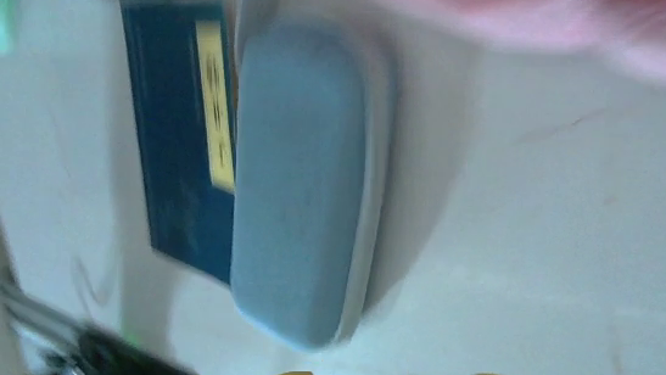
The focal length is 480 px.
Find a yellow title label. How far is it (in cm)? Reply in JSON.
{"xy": [210, 31], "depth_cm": 27.0}
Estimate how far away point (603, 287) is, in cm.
20.4
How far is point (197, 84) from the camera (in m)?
0.287
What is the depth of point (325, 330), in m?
0.255
